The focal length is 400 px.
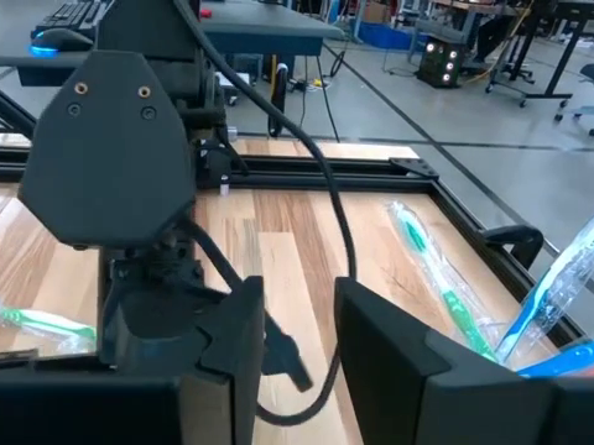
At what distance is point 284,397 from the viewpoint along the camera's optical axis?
0.313 m

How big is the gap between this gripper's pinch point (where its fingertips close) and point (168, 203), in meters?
0.065

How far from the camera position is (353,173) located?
0.622m

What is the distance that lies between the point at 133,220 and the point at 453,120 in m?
3.982

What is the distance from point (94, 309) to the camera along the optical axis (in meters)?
0.354

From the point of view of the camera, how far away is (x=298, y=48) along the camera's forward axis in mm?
976

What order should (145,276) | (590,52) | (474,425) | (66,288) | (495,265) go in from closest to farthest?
(474,425) → (145,276) → (66,288) → (495,265) → (590,52)

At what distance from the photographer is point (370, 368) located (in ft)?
0.262

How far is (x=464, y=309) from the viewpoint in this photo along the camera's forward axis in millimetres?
421

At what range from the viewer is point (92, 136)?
141 mm

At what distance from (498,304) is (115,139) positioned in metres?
0.427

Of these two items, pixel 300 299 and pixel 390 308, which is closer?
pixel 390 308

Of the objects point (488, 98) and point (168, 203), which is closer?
point (168, 203)

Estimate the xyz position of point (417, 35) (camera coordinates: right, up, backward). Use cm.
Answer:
(148.0, 231.9, -508.8)

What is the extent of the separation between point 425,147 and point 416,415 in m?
3.253

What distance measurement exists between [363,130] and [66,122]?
127.88 inches

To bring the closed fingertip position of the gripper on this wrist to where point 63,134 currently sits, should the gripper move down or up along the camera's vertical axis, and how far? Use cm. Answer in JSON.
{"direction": "up", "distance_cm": 5.1}

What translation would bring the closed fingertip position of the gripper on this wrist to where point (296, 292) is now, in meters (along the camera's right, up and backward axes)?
(-0.002, -0.053, -0.303)

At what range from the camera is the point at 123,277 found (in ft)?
0.657

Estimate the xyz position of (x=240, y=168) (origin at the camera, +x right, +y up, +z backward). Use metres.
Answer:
(-0.083, 0.078, -0.580)

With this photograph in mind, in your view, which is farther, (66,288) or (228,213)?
(228,213)

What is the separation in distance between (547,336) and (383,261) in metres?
0.173

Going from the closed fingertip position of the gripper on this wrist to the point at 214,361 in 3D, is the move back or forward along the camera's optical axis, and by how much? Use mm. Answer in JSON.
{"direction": "back", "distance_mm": 49}

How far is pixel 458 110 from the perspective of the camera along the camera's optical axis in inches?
157.33

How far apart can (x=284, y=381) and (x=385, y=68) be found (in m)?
5.333

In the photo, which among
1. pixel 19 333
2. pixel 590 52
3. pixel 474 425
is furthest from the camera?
pixel 590 52

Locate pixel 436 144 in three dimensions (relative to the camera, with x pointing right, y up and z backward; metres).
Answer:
(1.075, 0.612, -3.222)
